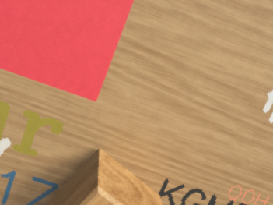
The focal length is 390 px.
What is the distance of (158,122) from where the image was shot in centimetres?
15.7

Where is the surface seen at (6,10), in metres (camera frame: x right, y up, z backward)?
(-0.047, 0.033, -0.140)

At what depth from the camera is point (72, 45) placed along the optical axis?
0.145 meters

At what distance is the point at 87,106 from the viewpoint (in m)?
0.153

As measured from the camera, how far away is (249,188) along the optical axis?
16.9 cm

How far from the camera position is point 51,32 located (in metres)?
0.144

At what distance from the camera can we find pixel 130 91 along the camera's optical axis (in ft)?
0.500

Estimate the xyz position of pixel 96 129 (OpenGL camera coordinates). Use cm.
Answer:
(-1.6, -1.1, -15.6)

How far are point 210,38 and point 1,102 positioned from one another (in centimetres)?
8.4

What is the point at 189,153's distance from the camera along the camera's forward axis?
162 millimetres

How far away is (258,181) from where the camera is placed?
0.551 feet

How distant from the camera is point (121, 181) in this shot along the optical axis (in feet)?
0.474

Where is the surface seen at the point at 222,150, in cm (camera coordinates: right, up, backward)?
(3.5, -2.0, -16.3)
